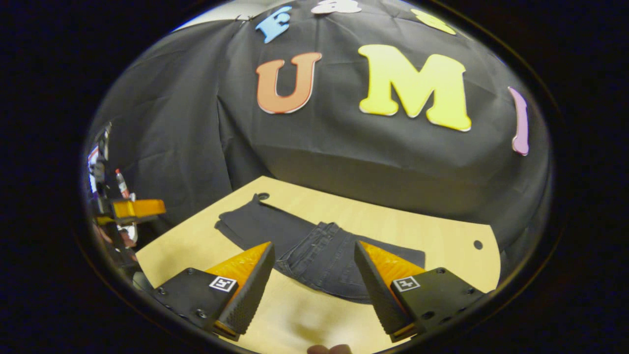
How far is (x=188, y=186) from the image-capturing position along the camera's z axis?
2.265ft

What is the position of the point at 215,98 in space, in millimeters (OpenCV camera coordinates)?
(-497, -468, 568)

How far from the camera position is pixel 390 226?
0.44 meters

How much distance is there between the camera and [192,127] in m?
0.61

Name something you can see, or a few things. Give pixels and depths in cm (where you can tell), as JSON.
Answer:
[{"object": "tabletop", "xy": [477, 244]}, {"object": "wooden table", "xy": [432, 231], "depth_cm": 38.9}]

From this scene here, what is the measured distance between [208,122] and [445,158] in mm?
1006

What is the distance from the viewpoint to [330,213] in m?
0.52

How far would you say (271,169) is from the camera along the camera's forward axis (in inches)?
27.70

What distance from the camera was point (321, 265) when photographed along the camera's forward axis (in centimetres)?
27.2

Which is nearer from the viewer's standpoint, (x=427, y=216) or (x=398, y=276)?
(x=398, y=276)

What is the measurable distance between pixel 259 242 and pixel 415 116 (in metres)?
0.59

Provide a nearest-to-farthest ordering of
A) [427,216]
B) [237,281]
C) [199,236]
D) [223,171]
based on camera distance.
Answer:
[237,281] → [199,236] → [427,216] → [223,171]

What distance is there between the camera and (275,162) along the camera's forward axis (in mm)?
665

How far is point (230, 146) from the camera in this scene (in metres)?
0.72

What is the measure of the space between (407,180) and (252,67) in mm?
831

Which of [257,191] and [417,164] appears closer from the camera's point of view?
[417,164]

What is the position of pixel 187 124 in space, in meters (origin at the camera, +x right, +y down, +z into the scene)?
(-0.690, -0.348, 0.592)

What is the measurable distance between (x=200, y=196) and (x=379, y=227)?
945mm
